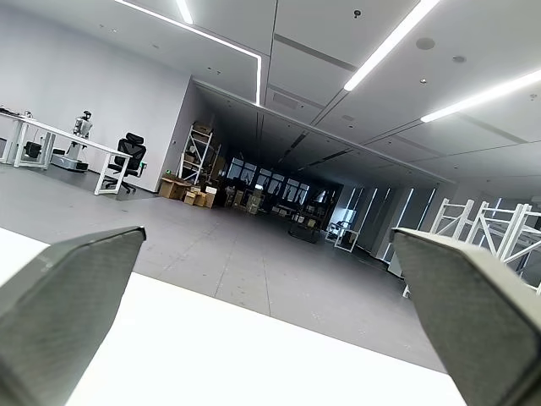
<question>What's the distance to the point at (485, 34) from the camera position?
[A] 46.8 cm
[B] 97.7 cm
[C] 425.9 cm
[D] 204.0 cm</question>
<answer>D</answer>
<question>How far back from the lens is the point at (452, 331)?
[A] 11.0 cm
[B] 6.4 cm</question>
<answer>B</answer>
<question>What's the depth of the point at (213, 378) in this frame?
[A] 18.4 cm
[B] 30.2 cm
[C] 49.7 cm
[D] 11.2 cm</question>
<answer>B</answer>
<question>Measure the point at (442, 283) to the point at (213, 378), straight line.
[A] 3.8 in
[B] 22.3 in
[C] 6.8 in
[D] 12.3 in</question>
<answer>D</answer>
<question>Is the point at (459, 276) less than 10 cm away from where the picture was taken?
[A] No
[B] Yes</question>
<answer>B</answer>
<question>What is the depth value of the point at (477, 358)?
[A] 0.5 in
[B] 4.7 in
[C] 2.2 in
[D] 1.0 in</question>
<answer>C</answer>
